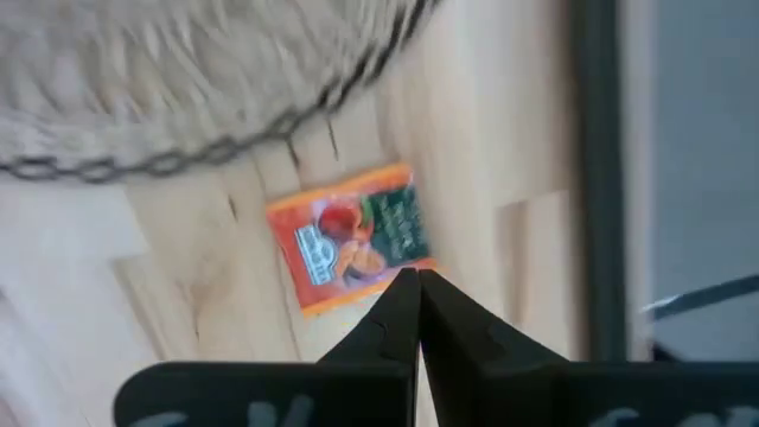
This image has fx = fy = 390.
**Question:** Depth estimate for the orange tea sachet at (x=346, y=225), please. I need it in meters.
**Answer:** Somewhere near 0.20m.

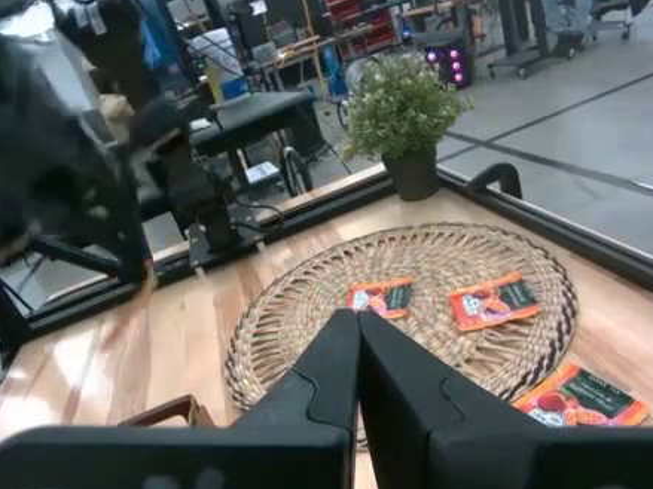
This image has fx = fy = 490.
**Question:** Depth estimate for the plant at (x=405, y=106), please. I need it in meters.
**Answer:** Somewhere near 0.67m.

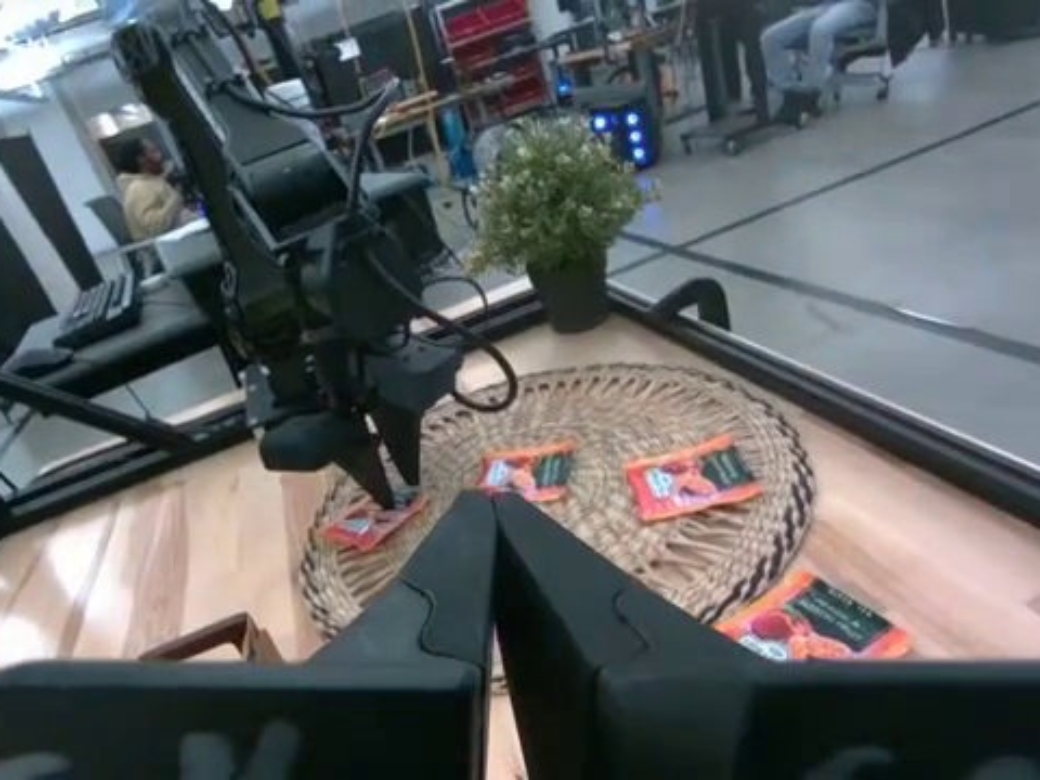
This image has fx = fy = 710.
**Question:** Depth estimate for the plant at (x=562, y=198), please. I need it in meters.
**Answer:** Somewhere near 0.67m.

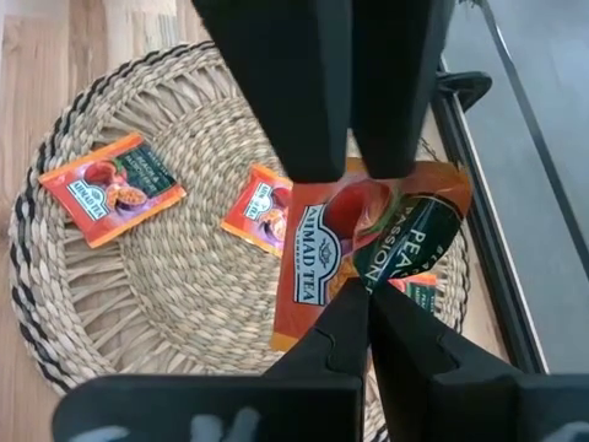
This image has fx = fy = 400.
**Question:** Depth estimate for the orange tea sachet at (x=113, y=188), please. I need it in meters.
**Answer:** Somewhere near 0.29m.

